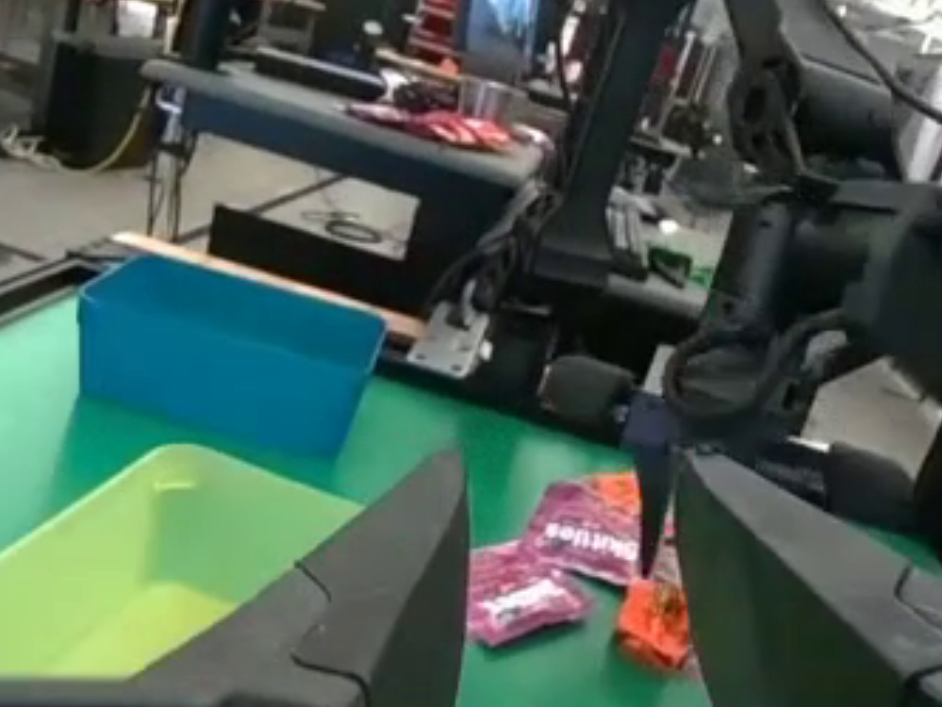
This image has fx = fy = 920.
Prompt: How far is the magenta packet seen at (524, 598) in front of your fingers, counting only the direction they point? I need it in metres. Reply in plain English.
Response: Looking down the gripper's axis, the fingertips are behind the magenta packet seen at (524, 598) by 0.316 meters.

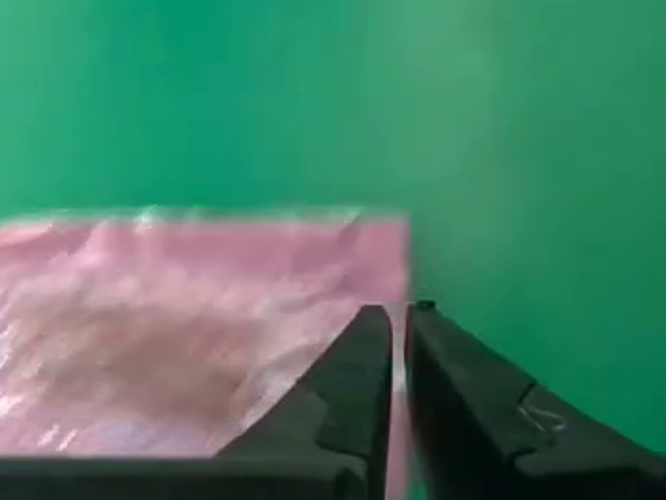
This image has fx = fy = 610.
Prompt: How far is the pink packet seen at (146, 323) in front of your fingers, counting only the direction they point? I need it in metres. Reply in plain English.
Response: Looking down the gripper's axis, the fingertips are behind the pink packet seen at (146, 323) by 0.025 meters.

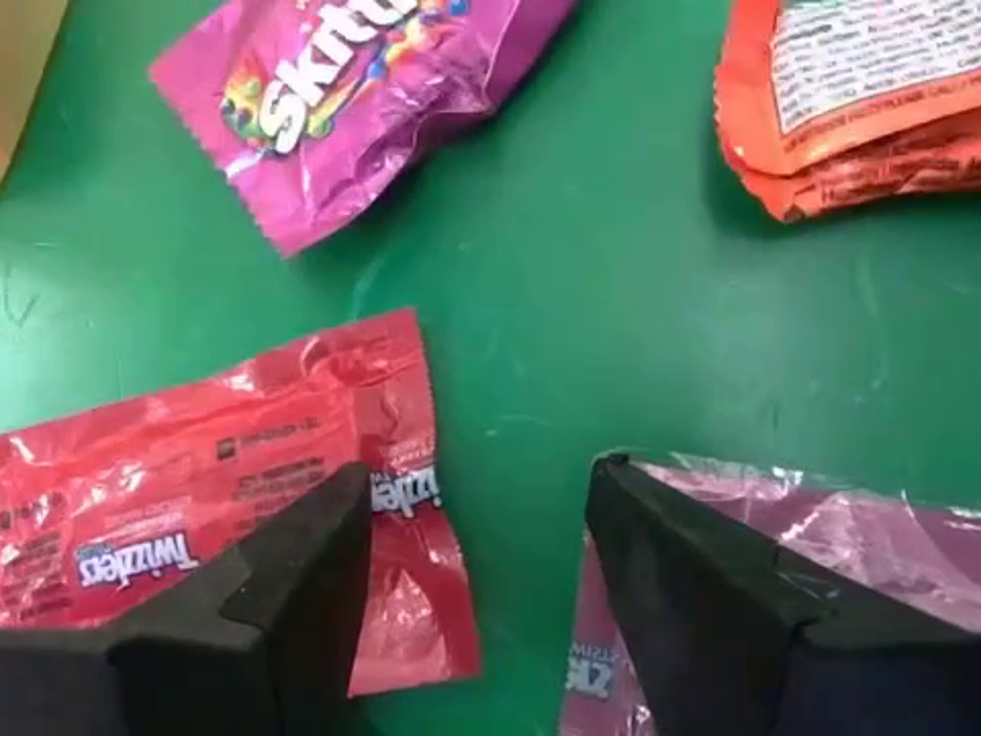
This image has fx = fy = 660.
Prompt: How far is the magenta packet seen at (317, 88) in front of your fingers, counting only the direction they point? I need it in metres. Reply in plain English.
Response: Looking down the gripper's axis, the fingertips are behind the magenta packet seen at (317, 88) by 0.040 meters.

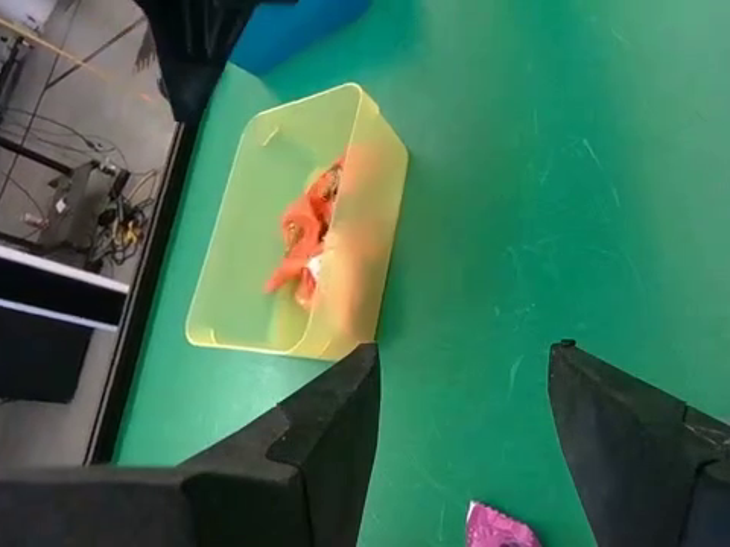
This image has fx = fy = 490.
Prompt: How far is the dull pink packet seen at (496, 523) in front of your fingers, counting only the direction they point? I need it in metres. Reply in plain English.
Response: Looking down the gripper's axis, the fingertips are behind the dull pink packet seen at (496, 523) by 0.090 meters.

